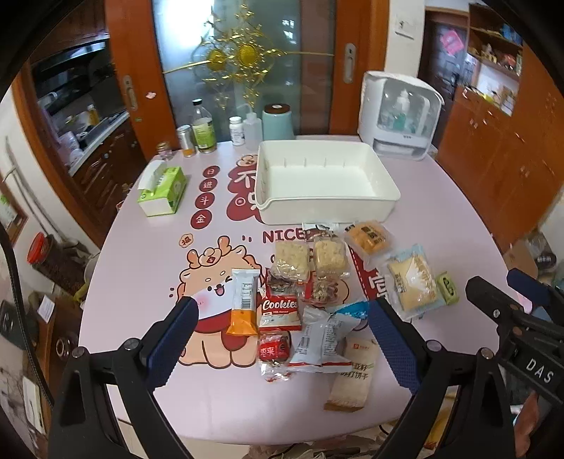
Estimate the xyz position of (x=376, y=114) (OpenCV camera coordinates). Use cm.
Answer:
(29.9, -38.6, 54.6)

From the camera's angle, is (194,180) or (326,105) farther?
(326,105)

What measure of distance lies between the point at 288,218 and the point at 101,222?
1.38m

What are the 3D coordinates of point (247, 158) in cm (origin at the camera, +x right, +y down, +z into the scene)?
(-10.6, -26.2, 66.3)

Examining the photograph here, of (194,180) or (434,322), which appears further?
(194,180)

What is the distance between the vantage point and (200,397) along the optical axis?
0.869ft

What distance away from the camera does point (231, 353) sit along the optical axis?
0.31 metres

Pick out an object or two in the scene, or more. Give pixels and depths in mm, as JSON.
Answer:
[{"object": "orange biscuit pack", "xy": [369, 238], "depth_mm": 391}, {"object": "red candy", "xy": [274, 351], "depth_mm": 289}, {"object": "white pouch", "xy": [322, 342], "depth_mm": 269}, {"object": "yellow cake pack", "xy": [412, 279], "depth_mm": 352}, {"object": "teal canister", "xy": [279, 121], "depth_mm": 622}, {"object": "brown cracker pack", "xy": [353, 378], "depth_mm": 271}]

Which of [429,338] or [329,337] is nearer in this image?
[329,337]

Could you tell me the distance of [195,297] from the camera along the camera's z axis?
378 mm

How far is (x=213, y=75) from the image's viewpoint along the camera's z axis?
568 mm

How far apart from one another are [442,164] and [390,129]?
1899mm

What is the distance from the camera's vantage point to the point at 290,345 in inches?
12.80

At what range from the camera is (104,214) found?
113.5 centimetres

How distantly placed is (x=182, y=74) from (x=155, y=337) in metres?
0.82

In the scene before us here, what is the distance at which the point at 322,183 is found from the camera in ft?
1.85

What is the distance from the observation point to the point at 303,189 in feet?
1.81

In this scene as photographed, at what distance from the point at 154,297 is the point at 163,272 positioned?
6.0 cm
